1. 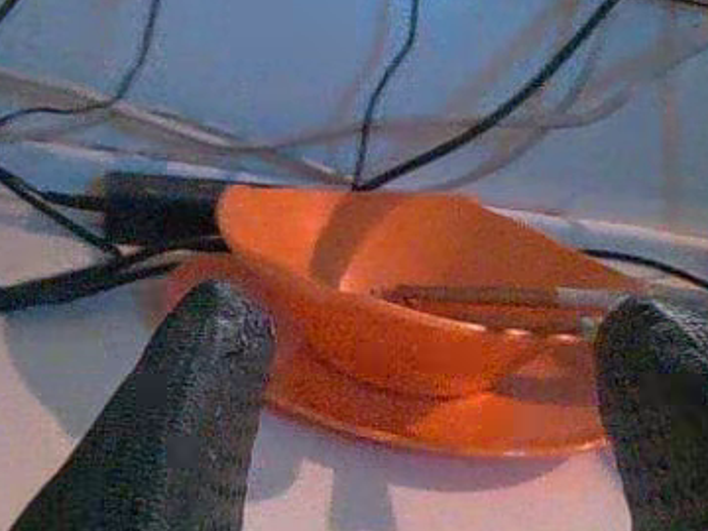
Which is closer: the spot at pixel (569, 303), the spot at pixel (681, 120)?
spot at pixel (569, 303)
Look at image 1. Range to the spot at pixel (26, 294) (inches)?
14.5
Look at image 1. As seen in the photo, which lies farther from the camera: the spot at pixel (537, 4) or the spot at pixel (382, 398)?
spot at pixel (537, 4)
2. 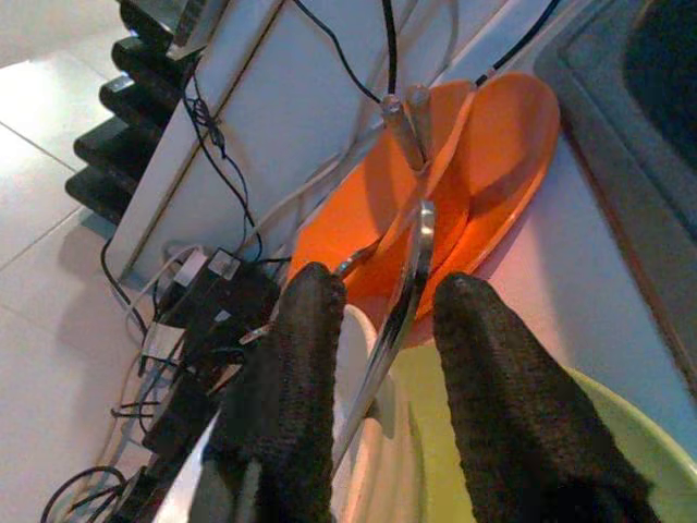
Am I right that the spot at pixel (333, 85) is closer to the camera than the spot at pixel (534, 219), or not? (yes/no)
no
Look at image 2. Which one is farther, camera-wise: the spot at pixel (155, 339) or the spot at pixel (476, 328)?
spot at pixel (155, 339)
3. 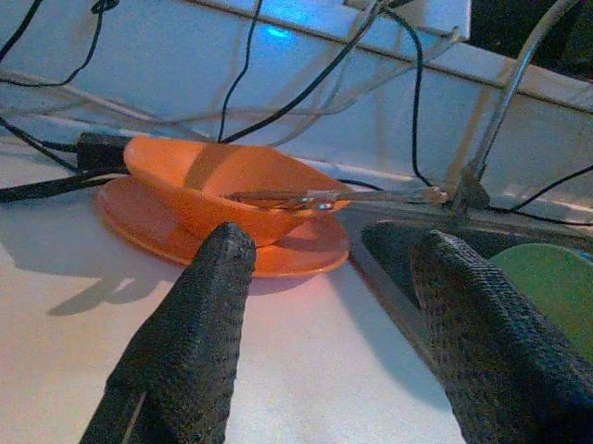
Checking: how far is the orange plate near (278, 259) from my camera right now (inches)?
12.3
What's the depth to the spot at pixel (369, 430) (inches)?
7.3
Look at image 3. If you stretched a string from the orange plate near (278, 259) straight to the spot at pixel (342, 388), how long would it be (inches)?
5.1
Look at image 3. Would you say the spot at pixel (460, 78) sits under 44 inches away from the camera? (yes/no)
yes
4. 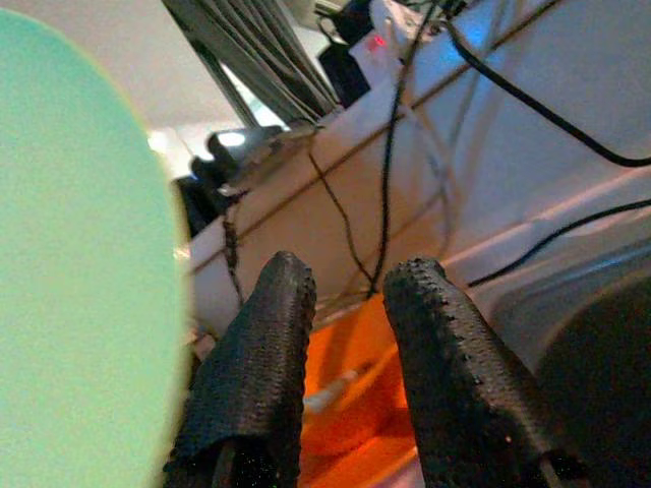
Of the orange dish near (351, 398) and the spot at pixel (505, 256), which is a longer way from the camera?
spot at pixel (505, 256)
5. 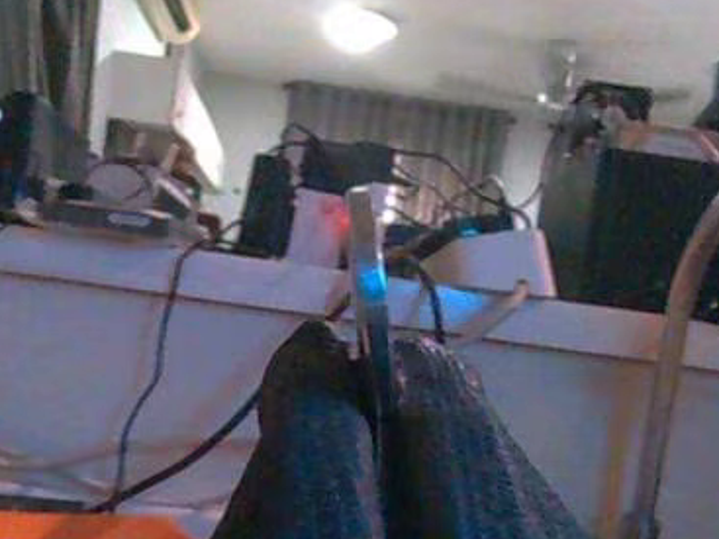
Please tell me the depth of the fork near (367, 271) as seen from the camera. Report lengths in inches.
3.4
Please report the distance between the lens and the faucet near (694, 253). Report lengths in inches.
21.7
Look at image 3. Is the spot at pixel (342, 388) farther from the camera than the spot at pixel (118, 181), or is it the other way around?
spot at pixel (118, 181)
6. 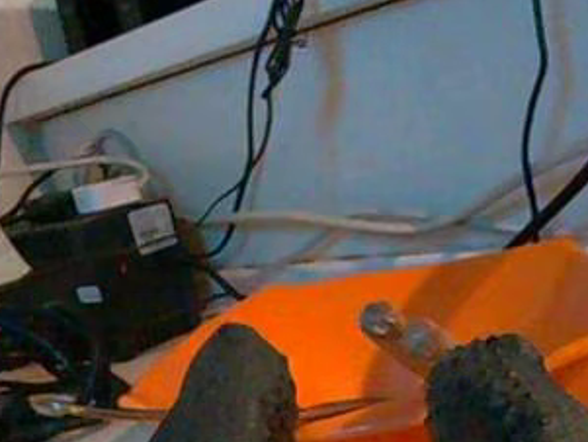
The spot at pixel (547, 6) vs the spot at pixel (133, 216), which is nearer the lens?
spot at pixel (547, 6)
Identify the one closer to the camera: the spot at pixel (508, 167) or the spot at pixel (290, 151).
spot at pixel (508, 167)
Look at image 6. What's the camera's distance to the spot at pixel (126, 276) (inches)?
22.7
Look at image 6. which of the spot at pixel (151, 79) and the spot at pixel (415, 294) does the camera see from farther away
spot at pixel (151, 79)
